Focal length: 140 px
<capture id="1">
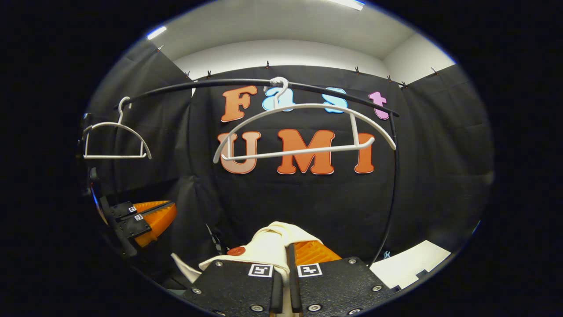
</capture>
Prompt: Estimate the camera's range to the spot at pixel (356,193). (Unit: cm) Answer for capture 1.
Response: 87.8

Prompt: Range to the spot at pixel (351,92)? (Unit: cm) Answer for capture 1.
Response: 94.7

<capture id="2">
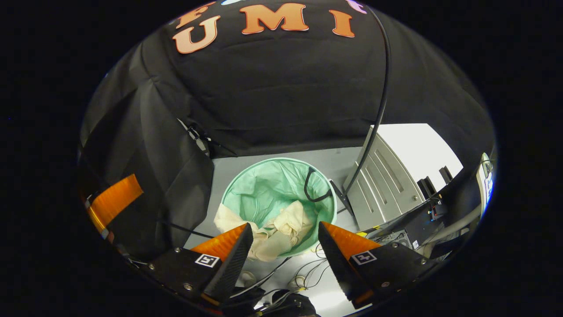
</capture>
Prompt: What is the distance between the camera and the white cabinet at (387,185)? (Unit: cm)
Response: 47.8

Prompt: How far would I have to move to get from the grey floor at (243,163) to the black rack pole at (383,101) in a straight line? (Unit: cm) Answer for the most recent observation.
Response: 90.7

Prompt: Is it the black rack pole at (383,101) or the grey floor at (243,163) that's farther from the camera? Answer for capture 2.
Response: grey floor

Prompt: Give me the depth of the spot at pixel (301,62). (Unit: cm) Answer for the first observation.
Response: 104.7

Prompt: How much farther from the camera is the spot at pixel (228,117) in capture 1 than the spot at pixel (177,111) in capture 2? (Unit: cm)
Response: 30.7

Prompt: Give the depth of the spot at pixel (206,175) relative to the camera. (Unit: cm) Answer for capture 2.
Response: 89.4

